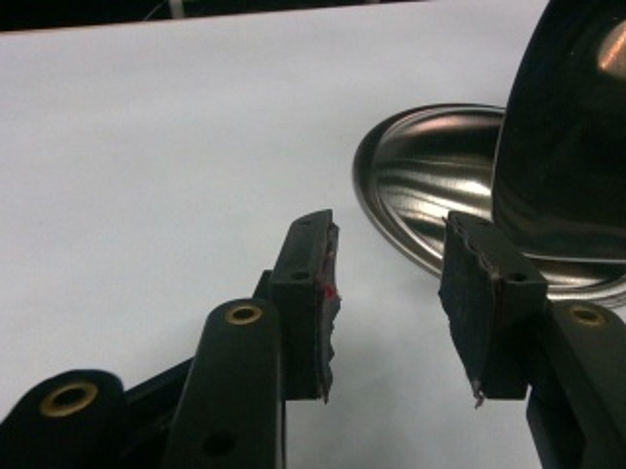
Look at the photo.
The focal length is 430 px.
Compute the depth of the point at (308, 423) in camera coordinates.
11.9 cm
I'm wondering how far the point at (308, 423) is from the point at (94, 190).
13.5 cm
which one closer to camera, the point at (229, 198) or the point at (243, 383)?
the point at (243, 383)
